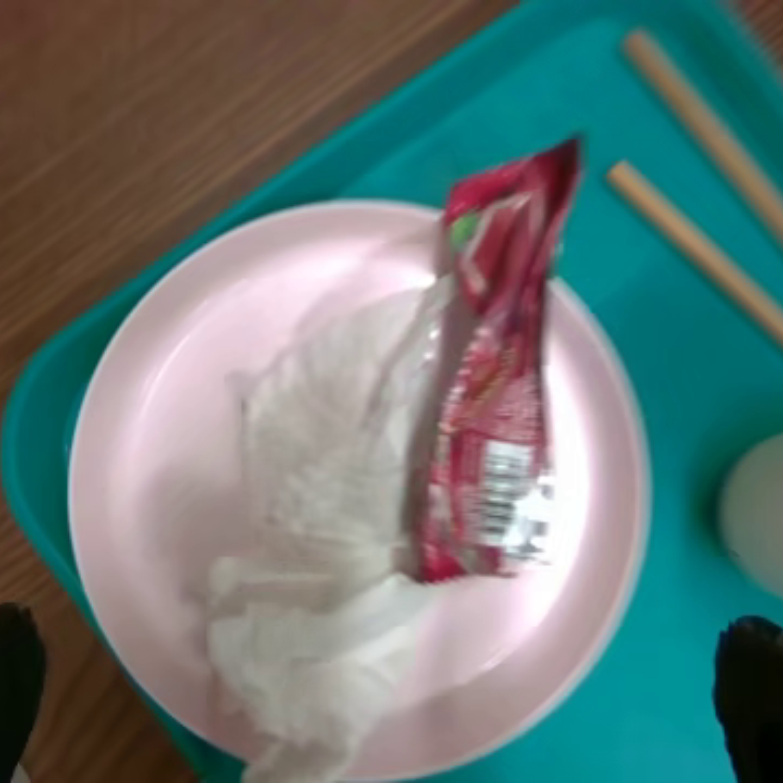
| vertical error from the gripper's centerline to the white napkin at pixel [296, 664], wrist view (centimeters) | down 10.3 |
